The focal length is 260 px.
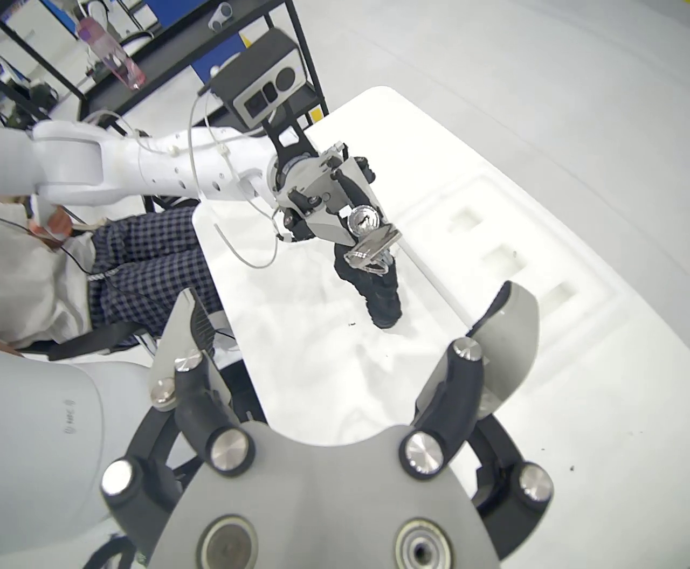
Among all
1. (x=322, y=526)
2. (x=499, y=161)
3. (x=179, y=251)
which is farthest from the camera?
(x=499, y=161)

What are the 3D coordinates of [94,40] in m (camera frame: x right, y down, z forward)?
(-0.664, -0.638, 0.619)

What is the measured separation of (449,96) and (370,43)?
2.873ft

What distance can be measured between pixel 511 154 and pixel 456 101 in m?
0.478

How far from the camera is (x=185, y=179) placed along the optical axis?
1.094 feet

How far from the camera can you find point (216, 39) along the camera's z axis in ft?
2.295

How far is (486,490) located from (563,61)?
7.046 ft

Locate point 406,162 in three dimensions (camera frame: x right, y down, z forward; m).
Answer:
(0.147, -0.232, 0.536)

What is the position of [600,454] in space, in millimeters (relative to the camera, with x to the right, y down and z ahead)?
(358, 246, 302)

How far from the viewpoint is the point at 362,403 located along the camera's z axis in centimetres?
40.6

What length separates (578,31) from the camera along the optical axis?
1.336m

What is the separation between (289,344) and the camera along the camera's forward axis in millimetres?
470

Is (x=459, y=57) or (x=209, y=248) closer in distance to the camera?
(x=209, y=248)

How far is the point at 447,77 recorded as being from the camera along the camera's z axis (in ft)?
4.846

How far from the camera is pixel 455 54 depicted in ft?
5.027

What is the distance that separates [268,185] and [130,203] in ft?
6.846

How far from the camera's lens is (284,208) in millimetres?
240

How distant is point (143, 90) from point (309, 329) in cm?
85.6

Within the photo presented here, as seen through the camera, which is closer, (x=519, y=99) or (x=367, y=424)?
(x=367, y=424)

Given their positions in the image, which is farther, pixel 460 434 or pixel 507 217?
pixel 507 217

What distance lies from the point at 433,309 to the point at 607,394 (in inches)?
10.57

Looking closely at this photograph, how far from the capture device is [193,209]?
74.8 cm

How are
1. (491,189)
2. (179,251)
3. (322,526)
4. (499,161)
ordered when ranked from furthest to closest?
(499,161), (179,251), (491,189), (322,526)
